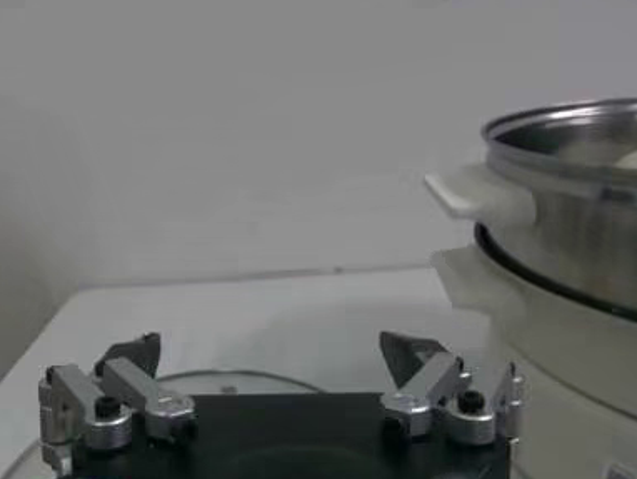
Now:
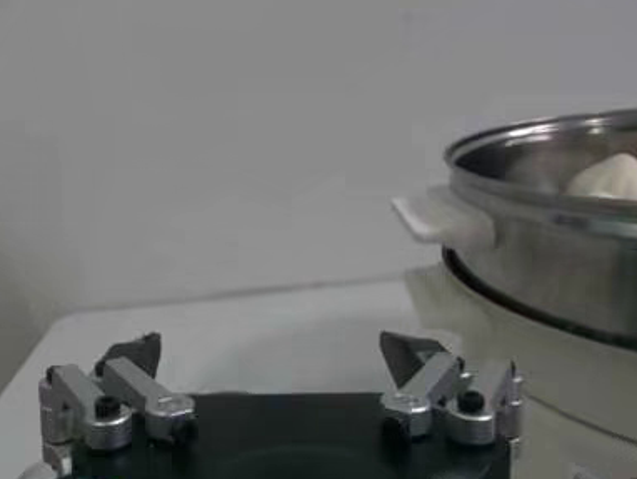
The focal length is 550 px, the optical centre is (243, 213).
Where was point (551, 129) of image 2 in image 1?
[595, 112]
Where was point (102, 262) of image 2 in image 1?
[121, 238]
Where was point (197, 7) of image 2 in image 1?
out of view
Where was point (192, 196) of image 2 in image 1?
[214, 174]
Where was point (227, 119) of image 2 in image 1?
[253, 96]
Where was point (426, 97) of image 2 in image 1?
[458, 81]
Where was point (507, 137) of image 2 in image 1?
[548, 119]
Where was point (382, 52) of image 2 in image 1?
[415, 32]
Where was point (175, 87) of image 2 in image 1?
[201, 62]
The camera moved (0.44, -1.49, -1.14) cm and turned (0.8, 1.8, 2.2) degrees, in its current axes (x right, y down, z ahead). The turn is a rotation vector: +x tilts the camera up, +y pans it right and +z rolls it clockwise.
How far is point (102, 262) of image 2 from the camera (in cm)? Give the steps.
In image 1: (121, 238)
Lens distortion: small
With the camera's turn undone = (121, 238) rotated by (-0.8, -1.8, -2.2) degrees = (104, 251)
Disparity in y = 251 − 262 = -11 px
Pixels from centre = 251 − 213 = 38 px
Depth = (focal length × move down − pixels from centre × move ahead) ÷ disparity = (550 × (-1.49) − 38 × (-1.14)) ÷ (-11) = (-819.5 − (-43.32)) ÷ (-11) = -776.18 ÷ (-11) = 70.6 cm
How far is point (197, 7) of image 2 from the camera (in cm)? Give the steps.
In image 1: out of view, so can't triangulate
Depth by eye ≈ 62.5 cm
